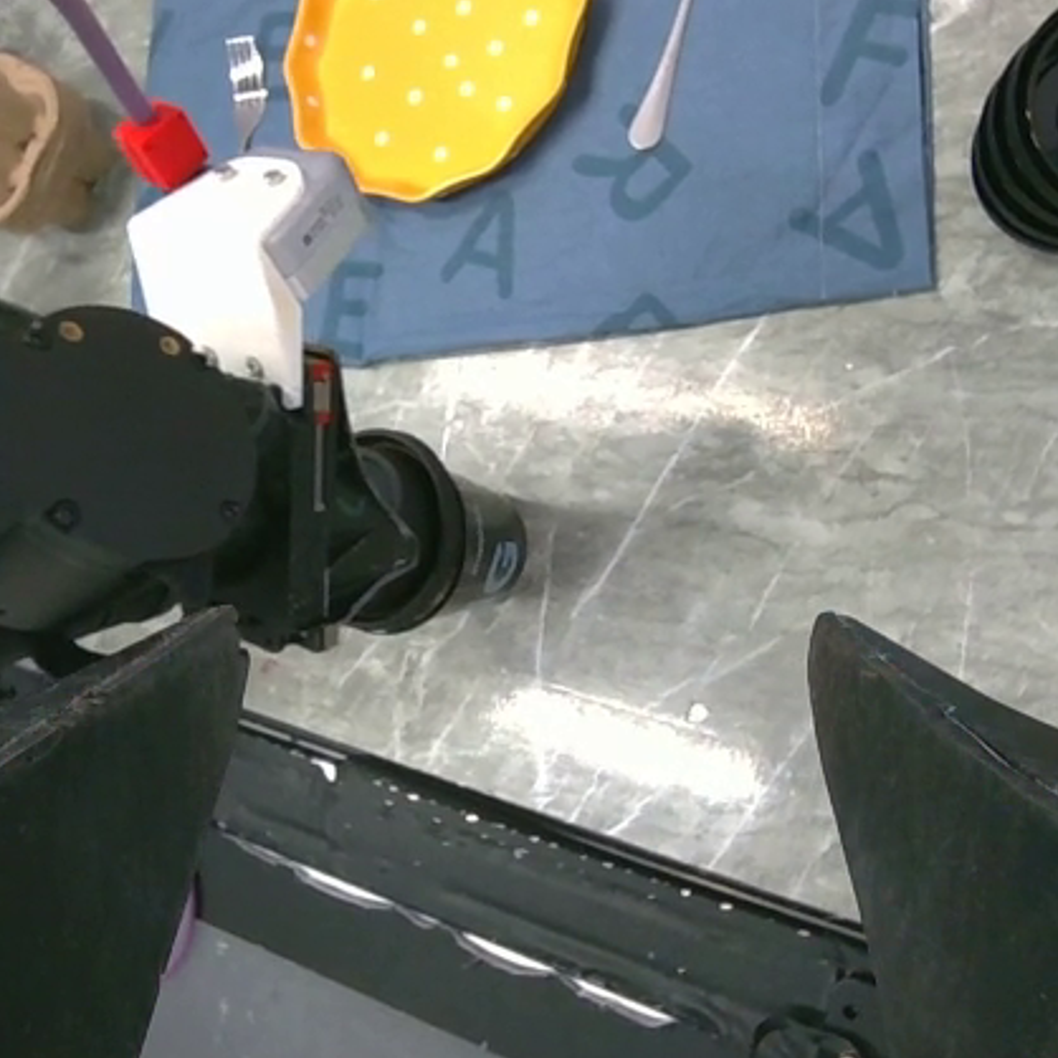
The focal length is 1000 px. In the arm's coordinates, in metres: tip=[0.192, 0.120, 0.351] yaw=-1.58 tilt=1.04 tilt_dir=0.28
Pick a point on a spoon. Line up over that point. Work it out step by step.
Spoon: pixel (646, 130)
Going straight down, the gripper lands at: (878, 624)
Offset right in the picture ≈ -0.108 m
Offset up in the picture ≈ 0.256 m
Picture right, in the arm's axes = (cos(yaw), sin(yaw)) = (cos(-1.58), sin(-1.58)) = (-0.009, -1.000)
Picture up, in the arm's axes = (-sin(yaw), cos(yaw)) = (1.000, -0.009)
Move = offset right × picture right + offset up × picture up = -0.108 × (-0.009, -1.000) + 0.256 × (1.000, -0.009) = (0.257, 0.106) m
Target = tip + move = (0.192, 0.120) + (0.257, 0.106) = (0.449, 0.226) m
Distance to move = √(0.257² + 0.106²) = 0.278 m
Already lined up (within 0.02 m)? 0.278 ≥ 0.02, so no
